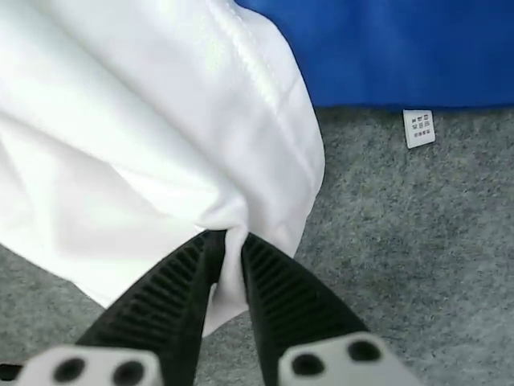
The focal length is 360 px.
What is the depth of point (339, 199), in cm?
18.8
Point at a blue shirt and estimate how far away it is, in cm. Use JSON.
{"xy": [401, 49], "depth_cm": 15.2}
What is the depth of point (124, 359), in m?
0.07
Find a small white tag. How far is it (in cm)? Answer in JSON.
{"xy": [419, 128], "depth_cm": 17.6}
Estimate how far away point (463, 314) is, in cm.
21.7
